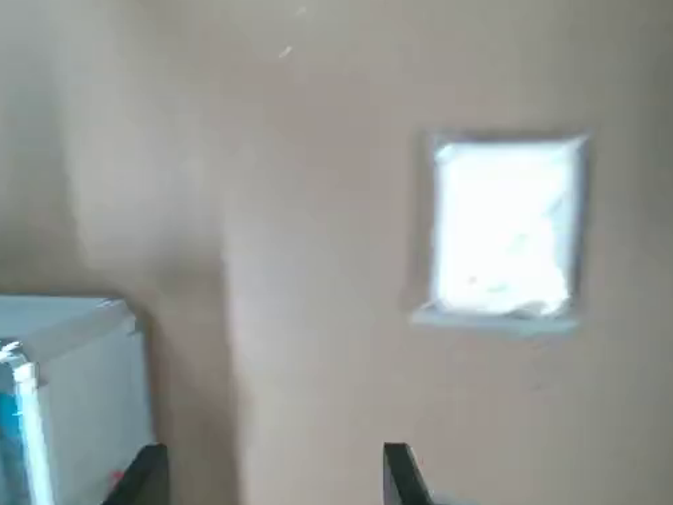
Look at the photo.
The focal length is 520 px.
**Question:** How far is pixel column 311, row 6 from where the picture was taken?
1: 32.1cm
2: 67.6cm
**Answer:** 1

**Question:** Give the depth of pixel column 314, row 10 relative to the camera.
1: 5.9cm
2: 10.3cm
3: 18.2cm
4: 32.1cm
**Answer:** 4

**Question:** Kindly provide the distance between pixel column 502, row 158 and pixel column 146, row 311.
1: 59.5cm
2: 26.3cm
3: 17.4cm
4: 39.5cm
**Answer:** 2

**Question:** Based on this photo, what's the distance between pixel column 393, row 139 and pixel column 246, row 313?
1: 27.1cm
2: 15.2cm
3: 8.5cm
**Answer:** 2

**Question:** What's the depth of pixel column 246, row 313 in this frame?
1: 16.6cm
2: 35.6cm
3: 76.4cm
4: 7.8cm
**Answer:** 2

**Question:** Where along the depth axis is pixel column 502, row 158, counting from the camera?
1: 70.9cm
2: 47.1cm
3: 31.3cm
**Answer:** 3

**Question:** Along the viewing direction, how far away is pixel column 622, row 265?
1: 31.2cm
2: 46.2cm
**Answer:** 1

